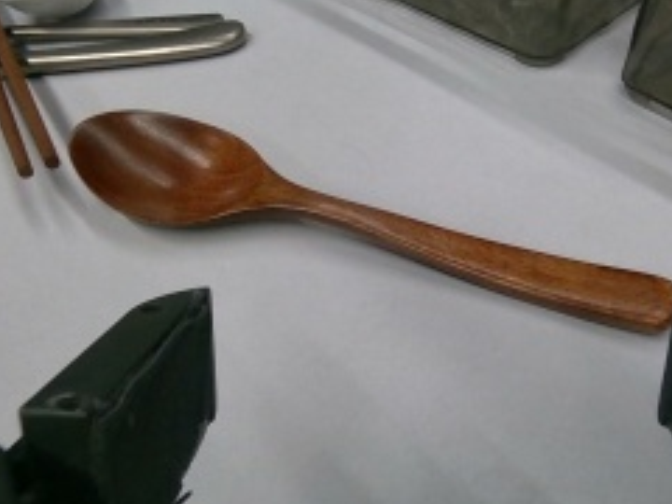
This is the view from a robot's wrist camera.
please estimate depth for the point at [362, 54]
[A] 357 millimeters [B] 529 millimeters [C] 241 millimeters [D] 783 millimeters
C
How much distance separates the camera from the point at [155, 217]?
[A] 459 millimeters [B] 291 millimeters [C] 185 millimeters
C
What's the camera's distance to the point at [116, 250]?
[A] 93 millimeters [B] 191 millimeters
B
